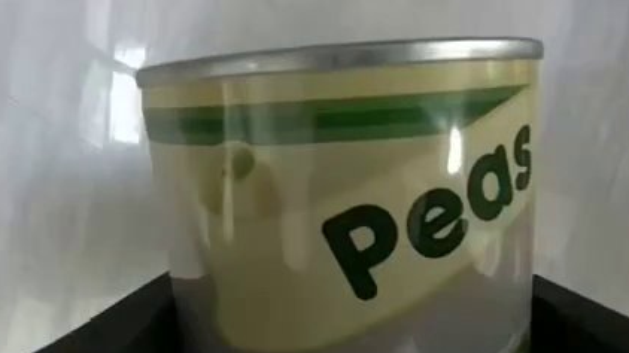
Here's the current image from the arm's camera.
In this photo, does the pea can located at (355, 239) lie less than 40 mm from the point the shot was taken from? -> No
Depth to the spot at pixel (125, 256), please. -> ~125 mm
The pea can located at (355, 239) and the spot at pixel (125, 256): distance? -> ~82 mm
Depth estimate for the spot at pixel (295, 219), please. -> ~65 mm
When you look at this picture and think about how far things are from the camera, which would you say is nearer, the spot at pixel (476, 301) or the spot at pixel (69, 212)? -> The spot at pixel (476, 301)
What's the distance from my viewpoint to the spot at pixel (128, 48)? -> ~116 mm
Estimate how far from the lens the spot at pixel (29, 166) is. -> ~117 mm
